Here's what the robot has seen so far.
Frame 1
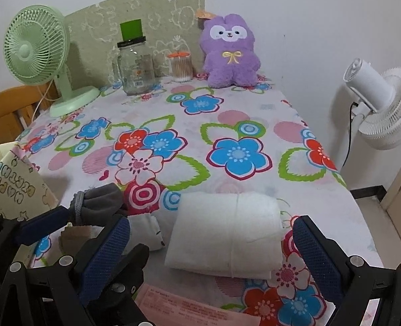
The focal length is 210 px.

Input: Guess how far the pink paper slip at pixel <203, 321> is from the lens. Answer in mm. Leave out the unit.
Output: 111
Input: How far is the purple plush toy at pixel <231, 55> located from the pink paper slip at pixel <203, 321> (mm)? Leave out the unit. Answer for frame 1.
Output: 477
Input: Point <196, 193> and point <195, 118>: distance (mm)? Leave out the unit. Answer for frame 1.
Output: 187
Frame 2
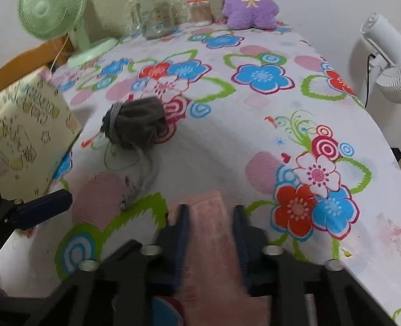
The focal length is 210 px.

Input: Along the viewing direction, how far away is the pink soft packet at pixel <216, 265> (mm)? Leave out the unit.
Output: 109
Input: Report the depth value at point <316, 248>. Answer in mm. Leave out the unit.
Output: 109
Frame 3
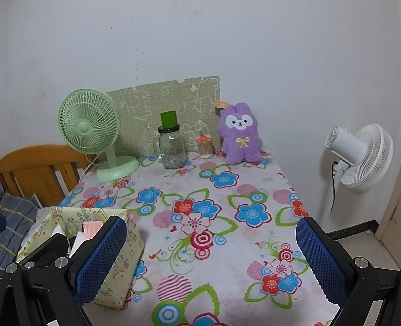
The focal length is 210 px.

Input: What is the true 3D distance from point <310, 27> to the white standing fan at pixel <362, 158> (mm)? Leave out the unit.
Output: 545
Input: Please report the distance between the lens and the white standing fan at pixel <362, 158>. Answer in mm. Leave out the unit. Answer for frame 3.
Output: 588
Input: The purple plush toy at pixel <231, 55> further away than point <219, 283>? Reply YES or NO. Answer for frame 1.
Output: YES.
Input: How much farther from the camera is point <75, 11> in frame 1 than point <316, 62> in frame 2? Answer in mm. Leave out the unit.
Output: 162
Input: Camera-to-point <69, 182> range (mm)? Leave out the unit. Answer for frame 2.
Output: 179
